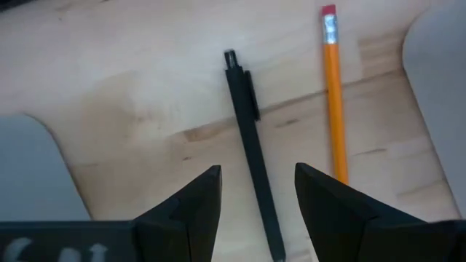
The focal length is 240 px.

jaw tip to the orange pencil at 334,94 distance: 6.7 cm
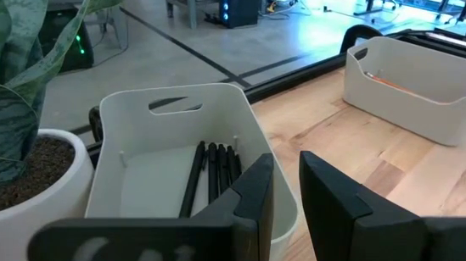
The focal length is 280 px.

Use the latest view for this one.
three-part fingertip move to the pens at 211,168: 6.2 cm left; 9.8 cm down; 16.1 cm forward
